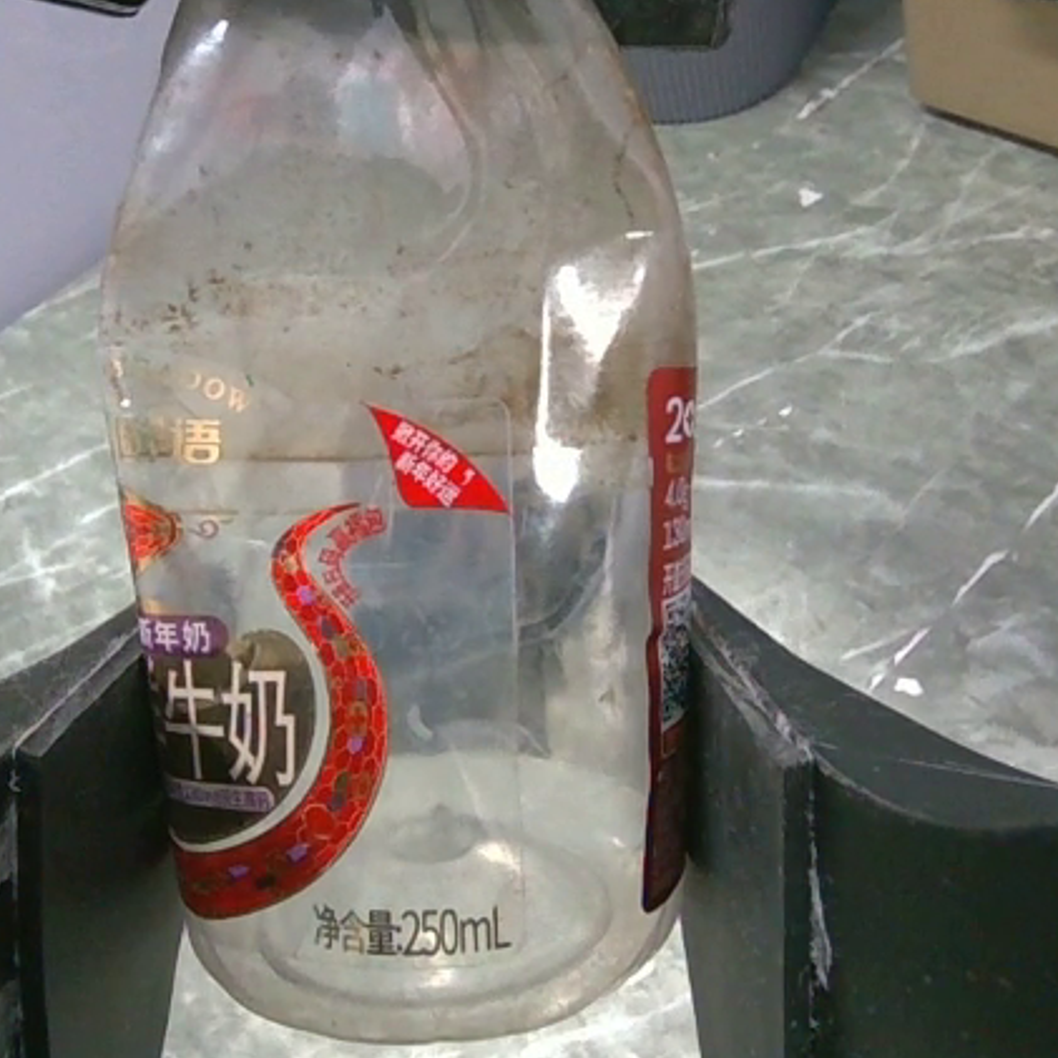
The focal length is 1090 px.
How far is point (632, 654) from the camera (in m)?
0.11
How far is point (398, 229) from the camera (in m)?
0.10
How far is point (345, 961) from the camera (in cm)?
10.6
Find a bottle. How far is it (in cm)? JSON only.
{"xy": [398, 325], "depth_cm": 9.7}
